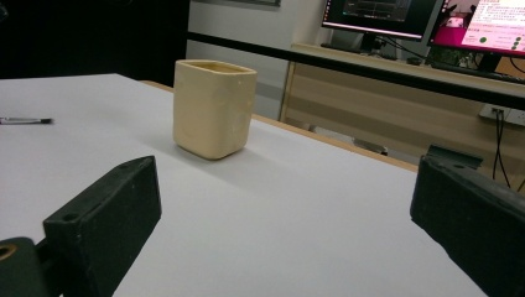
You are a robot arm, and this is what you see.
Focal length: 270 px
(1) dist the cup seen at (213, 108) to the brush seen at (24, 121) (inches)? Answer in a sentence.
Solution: The Euclidean distance from the cup seen at (213, 108) to the brush seen at (24, 121) measures 10.4in.
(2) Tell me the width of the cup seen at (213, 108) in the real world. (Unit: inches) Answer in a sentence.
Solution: To grasp the cup seen at (213, 108), the gripper must open about 3.9in.
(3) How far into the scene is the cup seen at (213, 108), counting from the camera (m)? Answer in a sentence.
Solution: The range from the camera to the cup seen at (213, 108) is 0.303m.
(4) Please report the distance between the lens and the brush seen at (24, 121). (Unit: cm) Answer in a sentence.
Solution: The distance between the lens and the brush seen at (24, 121) is 35.3cm.
